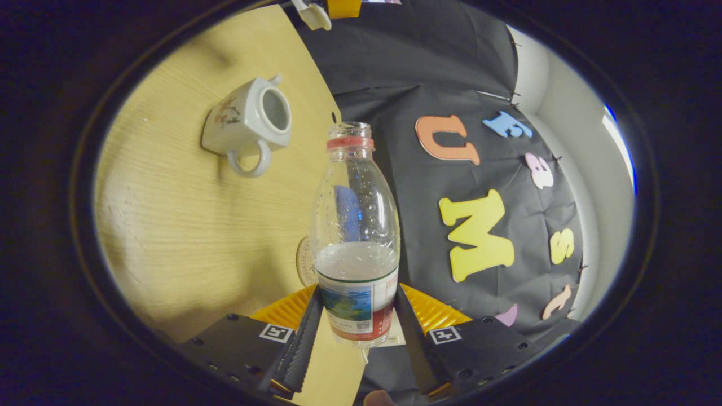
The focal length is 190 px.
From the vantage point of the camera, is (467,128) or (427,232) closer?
(427,232)

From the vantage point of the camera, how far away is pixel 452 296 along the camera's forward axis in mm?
513

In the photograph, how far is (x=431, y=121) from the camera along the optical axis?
797mm

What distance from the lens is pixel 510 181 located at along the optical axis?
25.76 inches

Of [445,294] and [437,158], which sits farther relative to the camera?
[437,158]

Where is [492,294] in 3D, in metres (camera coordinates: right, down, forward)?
(0.504, 0.380, 0.488)

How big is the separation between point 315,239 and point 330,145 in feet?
0.221

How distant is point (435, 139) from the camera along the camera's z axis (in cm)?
75.7

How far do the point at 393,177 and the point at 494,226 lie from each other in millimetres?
482

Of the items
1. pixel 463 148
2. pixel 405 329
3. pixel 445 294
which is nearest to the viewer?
pixel 405 329

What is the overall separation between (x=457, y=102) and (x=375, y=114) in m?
0.586

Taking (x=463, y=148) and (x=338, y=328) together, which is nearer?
(x=338, y=328)

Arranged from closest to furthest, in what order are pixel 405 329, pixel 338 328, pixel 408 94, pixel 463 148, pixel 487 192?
1. pixel 405 329
2. pixel 338 328
3. pixel 487 192
4. pixel 463 148
5. pixel 408 94

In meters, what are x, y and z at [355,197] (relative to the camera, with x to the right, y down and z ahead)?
(-0.004, -0.007, 0.101)

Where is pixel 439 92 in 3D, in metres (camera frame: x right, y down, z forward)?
(0.511, -0.869, 0.889)

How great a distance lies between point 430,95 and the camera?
0.876 meters

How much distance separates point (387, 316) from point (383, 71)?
1142mm

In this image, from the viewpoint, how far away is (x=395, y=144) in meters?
0.754

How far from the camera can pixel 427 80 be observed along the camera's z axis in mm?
815

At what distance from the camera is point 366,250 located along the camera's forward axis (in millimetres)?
100

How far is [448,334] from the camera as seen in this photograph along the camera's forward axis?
0.056 m

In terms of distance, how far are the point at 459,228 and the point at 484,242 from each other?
0.131 metres

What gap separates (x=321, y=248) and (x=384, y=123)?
0.870 meters
